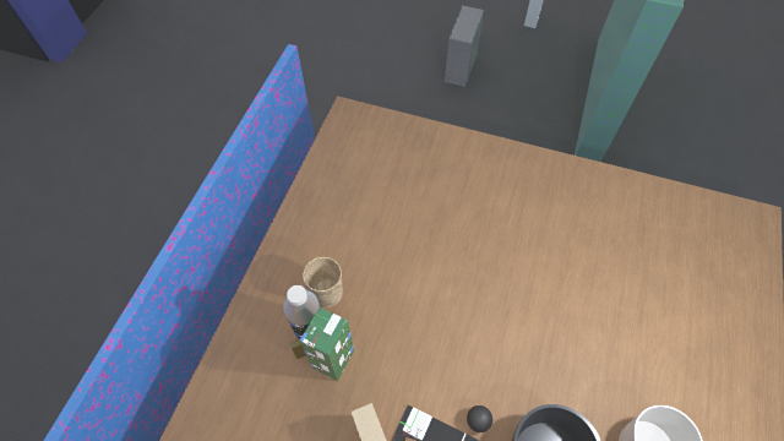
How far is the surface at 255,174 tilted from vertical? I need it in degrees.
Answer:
0°
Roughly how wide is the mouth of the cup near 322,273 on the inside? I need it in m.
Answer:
0.06 m
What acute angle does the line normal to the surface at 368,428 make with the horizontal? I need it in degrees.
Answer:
90°
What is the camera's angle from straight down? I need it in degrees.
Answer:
31°
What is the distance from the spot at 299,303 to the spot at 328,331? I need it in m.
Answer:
0.07 m
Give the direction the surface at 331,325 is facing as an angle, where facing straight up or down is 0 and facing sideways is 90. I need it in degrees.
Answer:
0°
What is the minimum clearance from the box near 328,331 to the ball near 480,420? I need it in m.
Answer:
0.22 m
